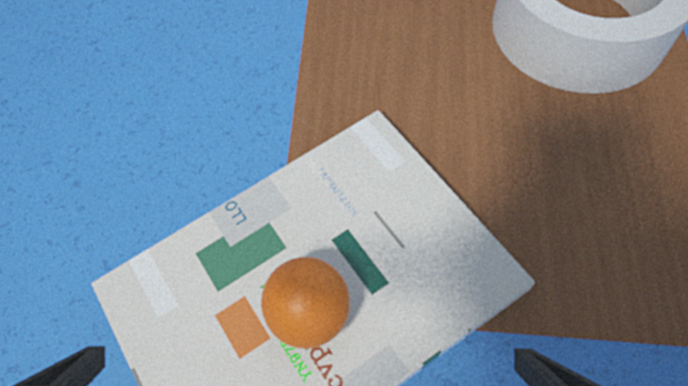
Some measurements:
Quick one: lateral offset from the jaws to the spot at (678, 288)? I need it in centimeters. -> 19 cm right, more or less.
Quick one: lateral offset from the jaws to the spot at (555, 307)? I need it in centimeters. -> 13 cm right, more or less.
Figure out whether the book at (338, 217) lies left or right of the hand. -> Right, as far as I can tell.
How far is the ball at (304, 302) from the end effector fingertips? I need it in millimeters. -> That's about 110 mm.
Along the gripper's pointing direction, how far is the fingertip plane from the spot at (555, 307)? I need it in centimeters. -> It's 15 cm.
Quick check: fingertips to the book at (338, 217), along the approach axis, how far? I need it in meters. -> Something like 0.18 m.
